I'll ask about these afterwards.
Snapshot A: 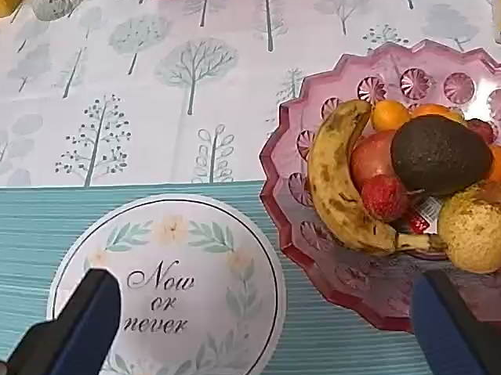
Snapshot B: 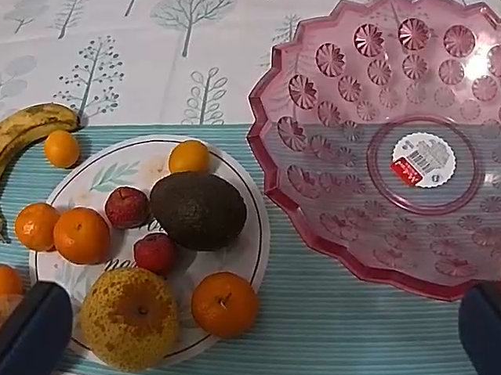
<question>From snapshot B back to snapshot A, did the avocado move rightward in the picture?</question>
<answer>Yes</answer>
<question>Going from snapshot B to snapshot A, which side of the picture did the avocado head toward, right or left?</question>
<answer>Right</answer>
